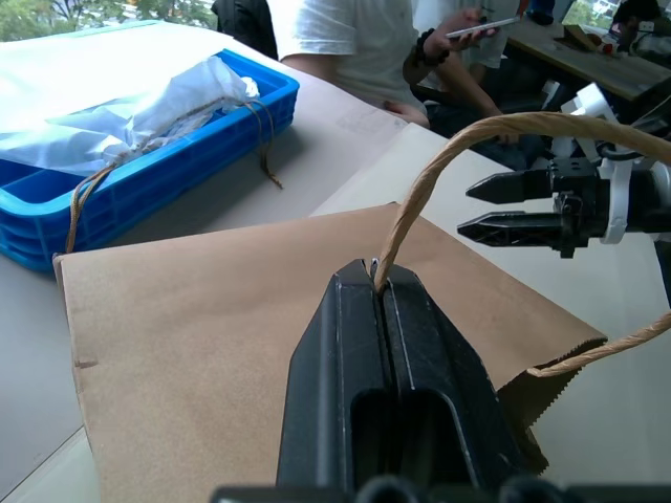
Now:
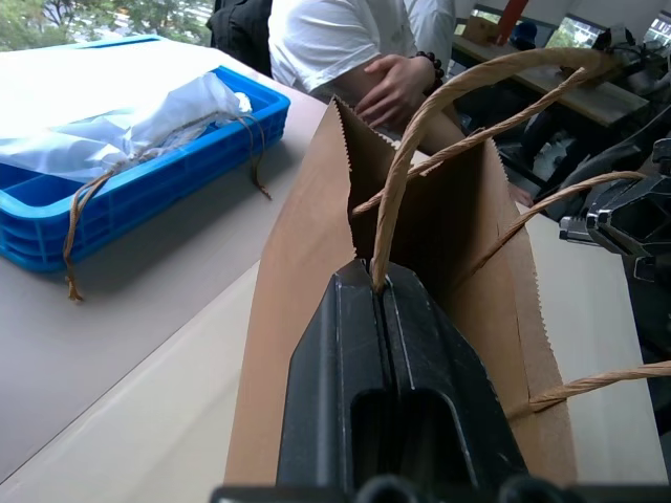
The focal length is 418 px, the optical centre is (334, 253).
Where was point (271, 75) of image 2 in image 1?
[277, 58]
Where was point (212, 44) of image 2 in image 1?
[218, 29]
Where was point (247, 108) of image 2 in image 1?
[255, 93]
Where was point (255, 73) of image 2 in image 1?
[261, 57]
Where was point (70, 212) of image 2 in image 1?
[71, 208]
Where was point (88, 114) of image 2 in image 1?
[88, 104]
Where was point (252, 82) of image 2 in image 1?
[258, 65]
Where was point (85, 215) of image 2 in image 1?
[87, 210]
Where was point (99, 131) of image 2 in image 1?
[99, 122]
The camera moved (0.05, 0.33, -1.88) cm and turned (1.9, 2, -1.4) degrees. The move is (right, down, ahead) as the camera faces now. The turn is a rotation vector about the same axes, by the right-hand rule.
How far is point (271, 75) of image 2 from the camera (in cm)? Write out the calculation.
Match in image 1: (277, 58)
Lens distortion: small
With the camera's turn undone = (277, 58) rotated by (-1.9, -2, 1.4) degrees = (268, 72)
Disparity in x = 268 - 271 = -3 px, too small to triangulate
Depth ≈ 91.0 cm
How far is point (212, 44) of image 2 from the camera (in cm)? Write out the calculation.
Match in image 1: (218, 29)
Lens distortion: small
With the camera's turn undone = (218, 29) rotated by (-1.9, -2, 1.4) degrees = (210, 42)
Disparity in x = 210 - 212 = -2 px, too small to triangulate
Depth ≈ 90.6 cm
